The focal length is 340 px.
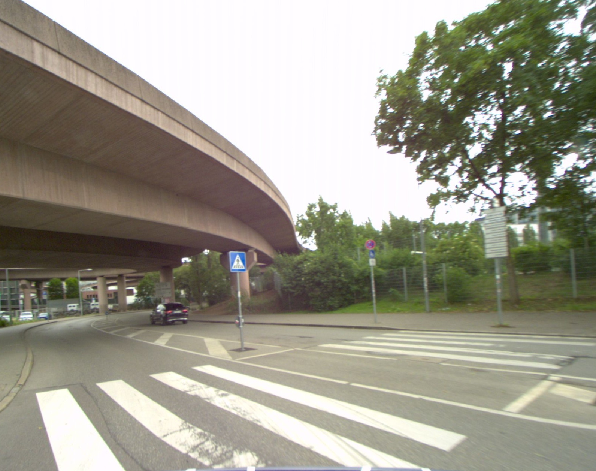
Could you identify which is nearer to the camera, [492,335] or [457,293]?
[492,335]

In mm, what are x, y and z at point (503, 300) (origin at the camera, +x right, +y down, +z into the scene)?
(9682, 3230, 17569)

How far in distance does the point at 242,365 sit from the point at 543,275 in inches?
705

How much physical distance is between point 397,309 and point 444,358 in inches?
487

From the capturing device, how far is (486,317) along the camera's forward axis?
1608cm

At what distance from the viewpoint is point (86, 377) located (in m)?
6.95

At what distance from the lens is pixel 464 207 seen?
1822cm

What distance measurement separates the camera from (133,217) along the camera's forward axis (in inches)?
630

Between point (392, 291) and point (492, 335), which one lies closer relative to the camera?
point (492, 335)

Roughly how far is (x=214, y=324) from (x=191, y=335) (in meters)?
7.79

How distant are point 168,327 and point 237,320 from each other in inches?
186

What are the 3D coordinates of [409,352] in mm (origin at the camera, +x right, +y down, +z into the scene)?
(3037, 3264, 9555)

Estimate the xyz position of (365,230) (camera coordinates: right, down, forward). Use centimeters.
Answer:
(1331, -72, 7456)

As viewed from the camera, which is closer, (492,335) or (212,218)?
(492,335)

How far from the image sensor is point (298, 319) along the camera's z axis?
73.3ft

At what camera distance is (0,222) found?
1276 centimetres

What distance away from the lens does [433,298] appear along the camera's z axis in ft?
67.1

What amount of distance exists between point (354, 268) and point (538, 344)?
14.4 metres

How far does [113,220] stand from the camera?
15.3 metres

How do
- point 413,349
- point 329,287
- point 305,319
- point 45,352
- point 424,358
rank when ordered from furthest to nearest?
1. point 329,287
2. point 305,319
3. point 45,352
4. point 413,349
5. point 424,358

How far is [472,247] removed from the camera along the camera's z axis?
22.5m

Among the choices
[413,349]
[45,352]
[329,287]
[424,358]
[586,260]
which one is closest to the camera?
[424,358]

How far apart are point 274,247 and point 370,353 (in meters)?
47.4
